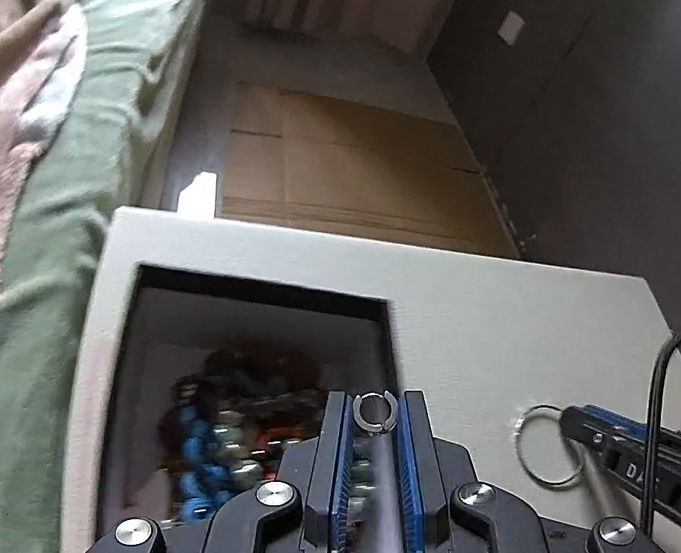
> Now find how far the spot at pixel (627, 5) is from the open black box located at (260, 298).
100.8 cm.
> Need the closer of the spot at pixel (55, 423) and the spot at pixel (658, 285) to the camera.
The spot at pixel (55, 423).
